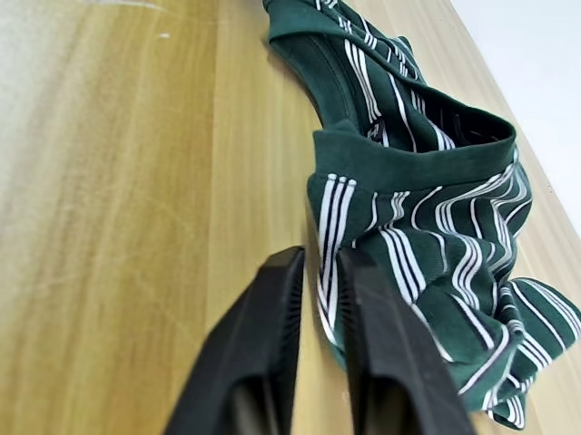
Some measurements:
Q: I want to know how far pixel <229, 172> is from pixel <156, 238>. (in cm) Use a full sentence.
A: distance from pixel <229, 172> to pixel <156, 238> is roughly 4.8 cm
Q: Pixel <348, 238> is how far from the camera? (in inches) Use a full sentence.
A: Along the camera's viewing axis, pixel <348, 238> is 4.6 in out.
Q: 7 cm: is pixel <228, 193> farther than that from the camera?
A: yes
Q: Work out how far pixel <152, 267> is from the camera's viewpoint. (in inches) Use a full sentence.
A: Pixel <152, 267> lies at roughly 4.1 in from the camera.
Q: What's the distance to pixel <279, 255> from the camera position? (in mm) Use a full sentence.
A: From the lens, pixel <279, 255> is about 95 mm away.
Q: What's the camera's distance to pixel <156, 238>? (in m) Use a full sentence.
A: The camera is separated from pixel <156, 238> by 0.108 m.
